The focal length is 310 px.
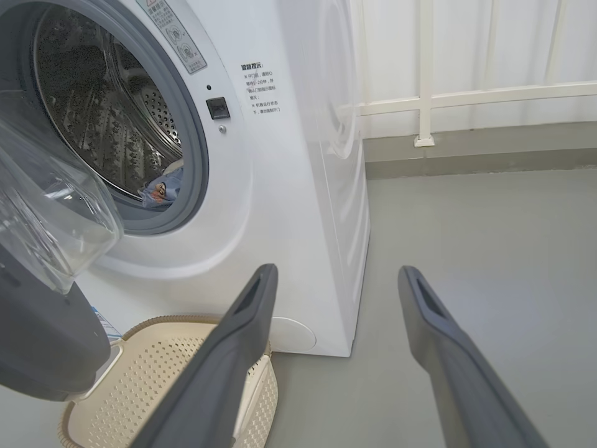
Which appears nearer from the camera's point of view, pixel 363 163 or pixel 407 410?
pixel 407 410

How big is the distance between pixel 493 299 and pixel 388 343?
227 millimetres

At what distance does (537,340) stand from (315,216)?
17.17 inches

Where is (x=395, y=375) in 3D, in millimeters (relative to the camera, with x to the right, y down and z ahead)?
(158, 246, 473)

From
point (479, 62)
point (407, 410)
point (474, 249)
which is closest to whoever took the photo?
point (407, 410)

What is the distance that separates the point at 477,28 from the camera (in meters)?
0.841

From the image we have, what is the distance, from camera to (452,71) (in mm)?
922

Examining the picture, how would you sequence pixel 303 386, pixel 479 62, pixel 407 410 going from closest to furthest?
1. pixel 407 410
2. pixel 303 386
3. pixel 479 62

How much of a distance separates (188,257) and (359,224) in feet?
1.071

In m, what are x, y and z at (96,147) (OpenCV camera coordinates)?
(-0.355, -0.135, 0.560)

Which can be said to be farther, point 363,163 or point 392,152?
point 392,152

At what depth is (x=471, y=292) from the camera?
572mm

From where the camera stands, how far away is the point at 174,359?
577 mm

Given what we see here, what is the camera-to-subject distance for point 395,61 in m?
0.940

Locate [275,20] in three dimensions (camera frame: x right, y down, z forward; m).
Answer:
(-0.019, -0.174, 0.256)

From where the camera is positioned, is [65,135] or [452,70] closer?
[65,135]

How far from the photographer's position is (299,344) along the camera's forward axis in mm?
514

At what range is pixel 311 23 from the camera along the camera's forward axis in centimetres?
32.6

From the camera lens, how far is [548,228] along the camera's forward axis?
66.7cm

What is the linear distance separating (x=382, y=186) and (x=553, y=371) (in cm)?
72.1

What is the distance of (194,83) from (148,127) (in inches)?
15.08

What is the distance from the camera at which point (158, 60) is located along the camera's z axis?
0.319 m

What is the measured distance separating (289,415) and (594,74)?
1253 millimetres
